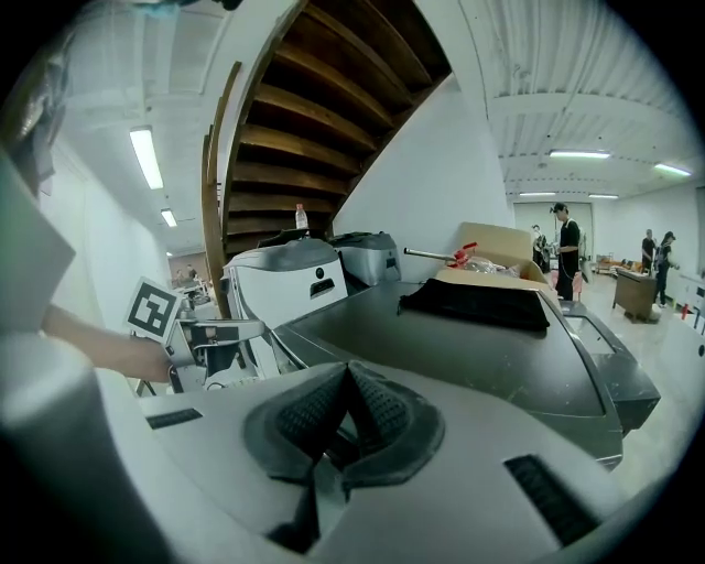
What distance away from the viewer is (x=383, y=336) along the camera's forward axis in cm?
29.9

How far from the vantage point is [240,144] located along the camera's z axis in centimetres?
73.7

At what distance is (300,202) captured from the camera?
1541mm

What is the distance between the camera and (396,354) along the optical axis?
243 mm

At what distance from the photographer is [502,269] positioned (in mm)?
825

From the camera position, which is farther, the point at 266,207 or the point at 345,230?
the point at 345,230

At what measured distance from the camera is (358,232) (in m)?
1.305

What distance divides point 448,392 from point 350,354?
0.154m

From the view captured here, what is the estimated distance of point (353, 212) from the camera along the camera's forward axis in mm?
1752

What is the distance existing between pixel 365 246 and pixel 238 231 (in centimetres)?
118.1

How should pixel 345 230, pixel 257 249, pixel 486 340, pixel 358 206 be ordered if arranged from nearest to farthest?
pixel 486 340 < pixel 257 249 < pixel 358 206 < pixel 345 230

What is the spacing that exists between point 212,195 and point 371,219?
60.12 inches

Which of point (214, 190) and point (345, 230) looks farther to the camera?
point (345, 230)

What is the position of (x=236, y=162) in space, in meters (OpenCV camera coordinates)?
(-0.813, -0.826, 0.884)

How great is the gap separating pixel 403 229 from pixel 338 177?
0.852m

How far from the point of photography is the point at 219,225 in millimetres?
1195

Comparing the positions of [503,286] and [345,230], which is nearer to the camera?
[503,286]

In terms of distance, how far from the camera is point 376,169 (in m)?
1.450

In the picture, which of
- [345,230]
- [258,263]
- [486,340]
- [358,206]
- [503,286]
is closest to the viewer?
[486,340]

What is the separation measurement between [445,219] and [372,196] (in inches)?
29.03

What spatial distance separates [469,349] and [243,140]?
1.366 m

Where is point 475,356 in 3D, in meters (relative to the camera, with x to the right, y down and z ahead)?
(0.181, 0.113, 0.199)

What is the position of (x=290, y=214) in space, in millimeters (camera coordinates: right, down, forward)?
(-649, -692, 1627)
